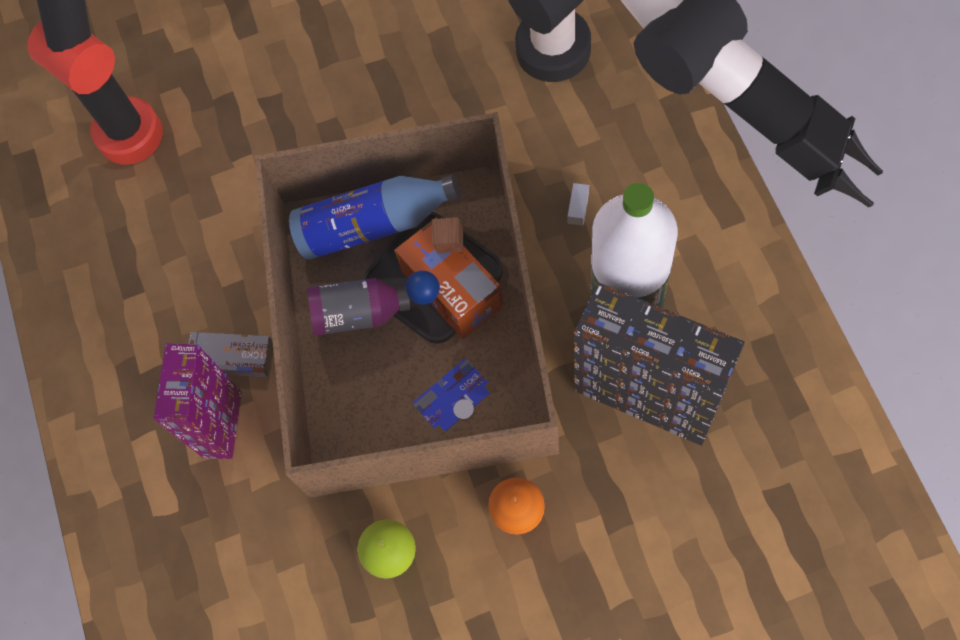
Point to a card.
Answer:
[450,393]

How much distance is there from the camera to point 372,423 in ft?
4.498

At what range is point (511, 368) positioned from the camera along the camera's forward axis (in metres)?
1.382

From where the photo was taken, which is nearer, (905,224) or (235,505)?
(235,505)

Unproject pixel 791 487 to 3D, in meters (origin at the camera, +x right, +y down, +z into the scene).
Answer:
(0.358, 0.193, 1.307)

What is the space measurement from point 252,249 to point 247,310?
0.085 m

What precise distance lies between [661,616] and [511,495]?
0.215m

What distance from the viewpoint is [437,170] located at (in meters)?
1.472

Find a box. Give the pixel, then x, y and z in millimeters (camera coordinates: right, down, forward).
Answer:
(652,362), at (175, 43, 1156)

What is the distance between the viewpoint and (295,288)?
4.733 feet

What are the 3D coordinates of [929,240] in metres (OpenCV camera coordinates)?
(0.883, -0.156, 2.233)

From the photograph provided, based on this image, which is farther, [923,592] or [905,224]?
[905,224]

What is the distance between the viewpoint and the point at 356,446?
1.362 metres

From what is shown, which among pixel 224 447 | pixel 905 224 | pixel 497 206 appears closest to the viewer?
pixel 224 447

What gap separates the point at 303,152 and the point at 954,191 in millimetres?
1461

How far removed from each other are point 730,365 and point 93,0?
1.069m

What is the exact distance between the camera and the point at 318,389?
54.80 inches

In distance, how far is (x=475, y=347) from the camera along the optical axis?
139.5 centimetres

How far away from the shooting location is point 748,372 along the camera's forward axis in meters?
1.360
